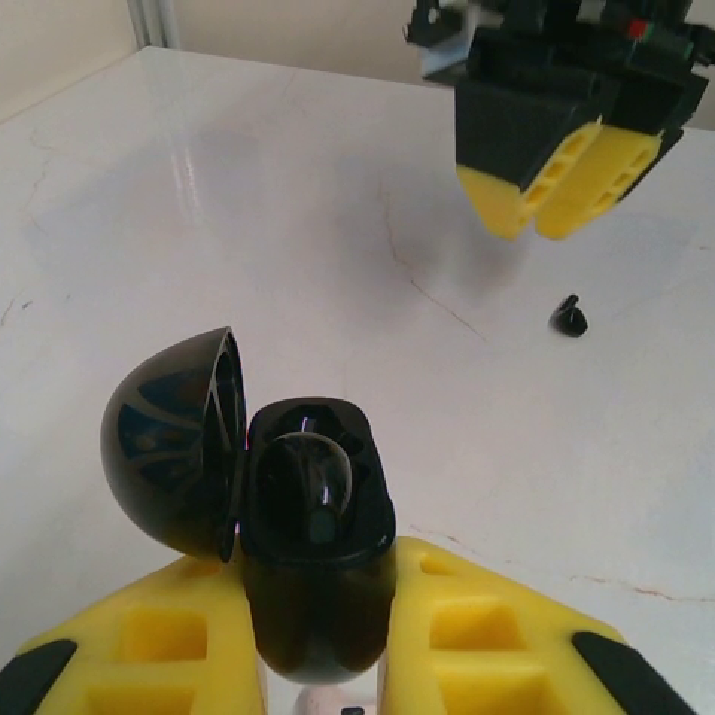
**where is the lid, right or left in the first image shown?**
left

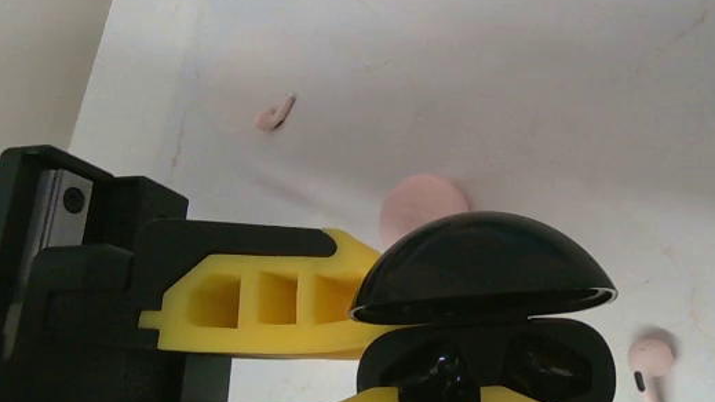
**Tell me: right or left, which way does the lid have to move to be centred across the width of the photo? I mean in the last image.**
left

